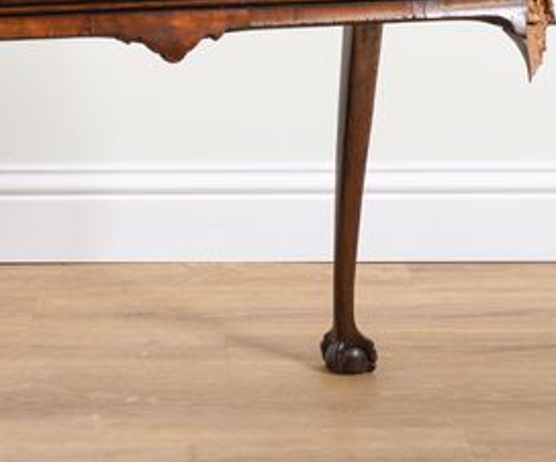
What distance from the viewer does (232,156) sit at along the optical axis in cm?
349

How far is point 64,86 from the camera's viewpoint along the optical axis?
11.2 ft

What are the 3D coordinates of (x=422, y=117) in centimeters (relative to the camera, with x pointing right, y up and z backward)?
(28, 22, -350)

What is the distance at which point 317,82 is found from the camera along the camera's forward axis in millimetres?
3460

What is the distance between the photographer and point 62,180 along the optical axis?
345cm

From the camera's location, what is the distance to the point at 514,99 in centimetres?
350

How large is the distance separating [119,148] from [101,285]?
0.89 feet

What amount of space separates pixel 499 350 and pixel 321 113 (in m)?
0.64

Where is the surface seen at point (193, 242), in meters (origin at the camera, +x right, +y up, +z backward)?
(-0.16, -0.02, -3.51)

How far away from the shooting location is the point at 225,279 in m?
3.44

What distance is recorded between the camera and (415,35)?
11.4 ft

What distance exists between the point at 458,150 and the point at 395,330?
496 mm

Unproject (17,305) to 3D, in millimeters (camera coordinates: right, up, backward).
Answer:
(-473, -136, -3265)

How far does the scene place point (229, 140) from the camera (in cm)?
348

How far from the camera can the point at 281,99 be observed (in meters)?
3.47

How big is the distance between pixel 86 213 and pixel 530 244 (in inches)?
34.1

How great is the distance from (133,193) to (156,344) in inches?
18.7

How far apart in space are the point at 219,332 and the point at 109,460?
582 mm
